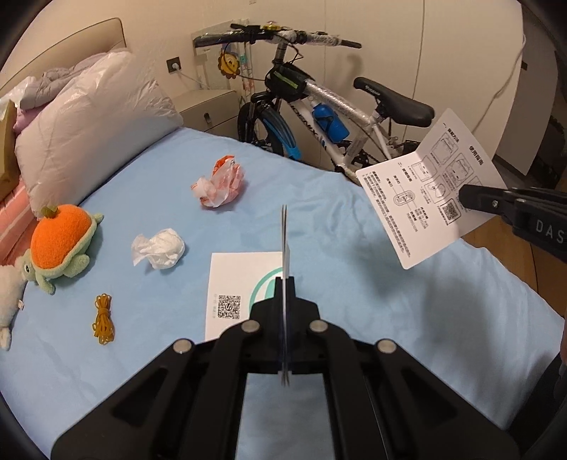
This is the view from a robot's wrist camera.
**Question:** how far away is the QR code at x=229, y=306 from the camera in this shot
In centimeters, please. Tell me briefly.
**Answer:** Estimated at 15 centimetres.

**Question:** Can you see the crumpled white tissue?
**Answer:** yes

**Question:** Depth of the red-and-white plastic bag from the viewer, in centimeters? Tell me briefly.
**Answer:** 31 centimetres.

